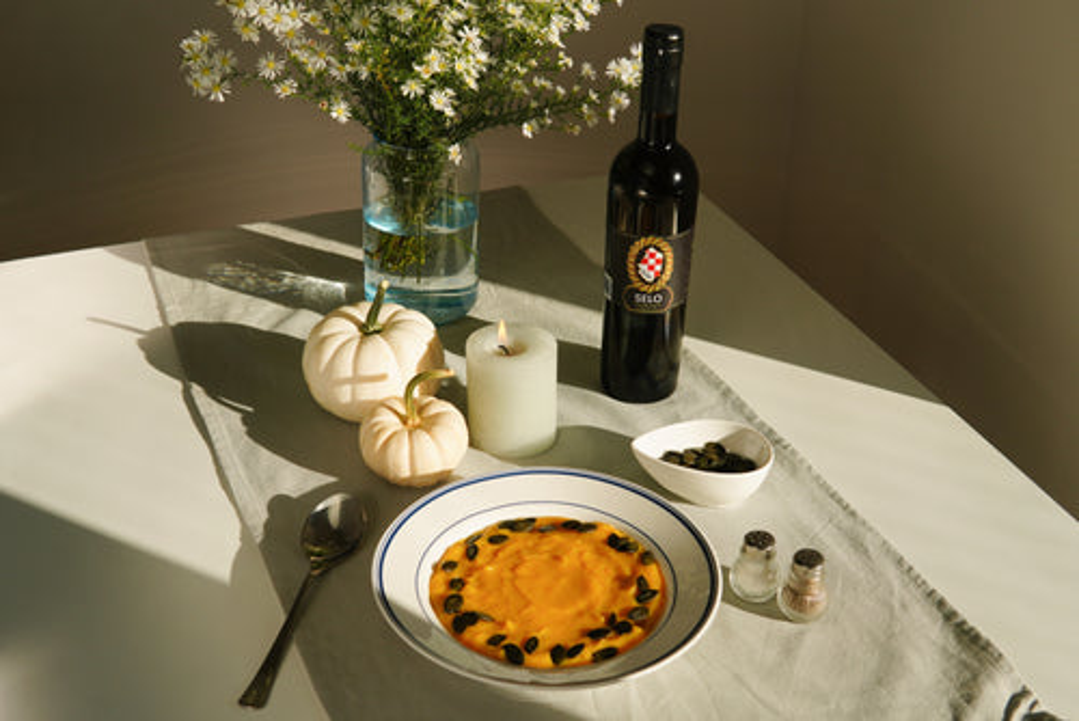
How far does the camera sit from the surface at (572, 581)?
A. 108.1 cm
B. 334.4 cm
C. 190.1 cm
A

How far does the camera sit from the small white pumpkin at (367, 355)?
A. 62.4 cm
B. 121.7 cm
B

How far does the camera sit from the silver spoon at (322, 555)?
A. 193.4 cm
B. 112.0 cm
B

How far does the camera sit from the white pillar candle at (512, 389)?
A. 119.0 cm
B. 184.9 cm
A

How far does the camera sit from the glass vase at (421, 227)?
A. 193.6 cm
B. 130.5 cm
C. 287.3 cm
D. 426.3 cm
B

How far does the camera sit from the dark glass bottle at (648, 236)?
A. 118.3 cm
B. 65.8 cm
A

